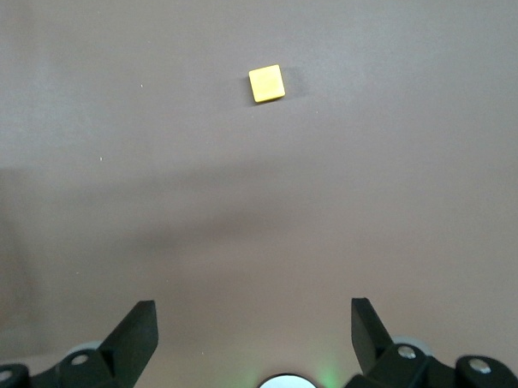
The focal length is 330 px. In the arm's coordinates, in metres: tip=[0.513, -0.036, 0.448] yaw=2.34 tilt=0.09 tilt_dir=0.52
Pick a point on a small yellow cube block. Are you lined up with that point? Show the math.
Small yellow cube block: at (267, 84)
Where the gripper would land: (272, 167)
Offset right in the image ≈ -0.006 m
Offset up in the image ≈ 0.142 m
Image right, in the arm's axes = (cos(yaw), sin(yaw)) = (cos(2.34), sin(2.34)) = (-0.696, 0.718)
Image up, in the arm's axes = (-sin(yaw), cos(yaw)) = (-0.718, -0.696)
Move = offset right × image right + offset up × image up = -0.006 × (-0.696, 0.718) + 0.142 × (-0.718, -0.696) = (-0.098, -0.103) m
Goal = tip + move = (0.513, -0.036) + (-0.098, -0.103) = (0.415, -0.139) m
Length of the move = √((-0.098)² + (-0.103)²) = 0.142 m
Lined up (within 0.02 m)? 0.142 ≥ 0.02, so no
